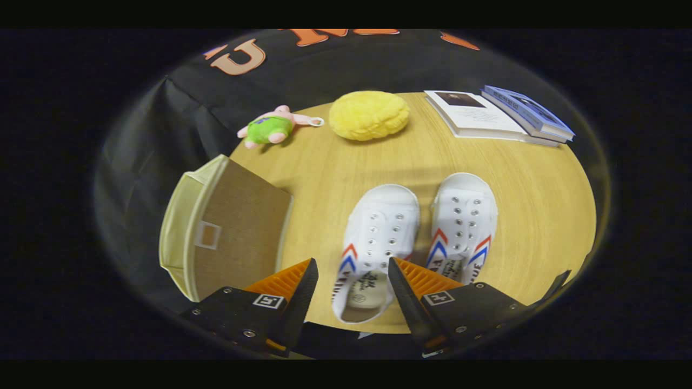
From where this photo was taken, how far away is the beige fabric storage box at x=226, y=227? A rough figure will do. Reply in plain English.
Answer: Seen from the camera, the beige fabric storage box at x=226, y=227 lies at a depth of 17 cm.
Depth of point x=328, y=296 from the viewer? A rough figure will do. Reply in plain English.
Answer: As far as I can tell, point x=328, y=296 is 19 cm from the camera.
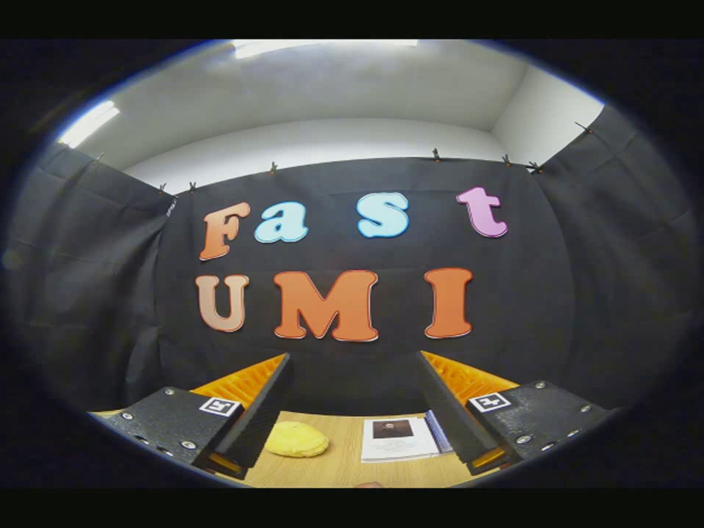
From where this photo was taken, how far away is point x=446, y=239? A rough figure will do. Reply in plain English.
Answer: Seen from the camera, point x=446, y=239 lies at a depth of 62 cm.
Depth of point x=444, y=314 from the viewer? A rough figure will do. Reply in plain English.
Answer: As far as I can tell, point x=444, y=314 is 58 cm from the camera.
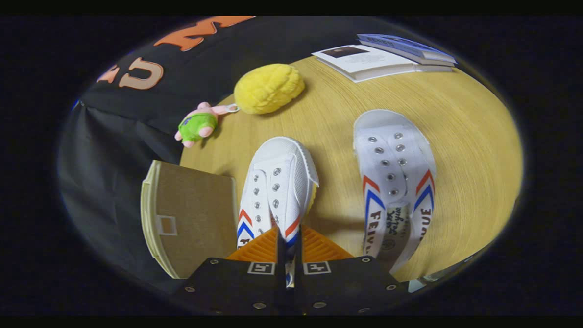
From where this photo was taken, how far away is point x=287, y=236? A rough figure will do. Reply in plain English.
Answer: Seen from the camera, point x=287, y=236 lies at a depth of 11 cm.
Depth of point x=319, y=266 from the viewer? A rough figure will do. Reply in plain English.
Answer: As far as I can tell, point x=319, y=266 is 6 cm from the camera.
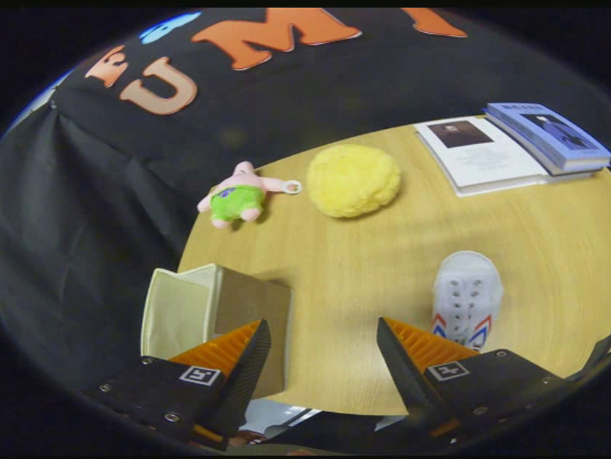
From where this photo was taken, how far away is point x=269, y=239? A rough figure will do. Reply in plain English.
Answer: Seen from the camera, point x=269, y=239 lies at a depth of 48 cm.
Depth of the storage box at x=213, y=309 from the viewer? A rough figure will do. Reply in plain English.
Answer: As far as I can tell, the storage box at x=213, y=309 is 22 cm from the camera.
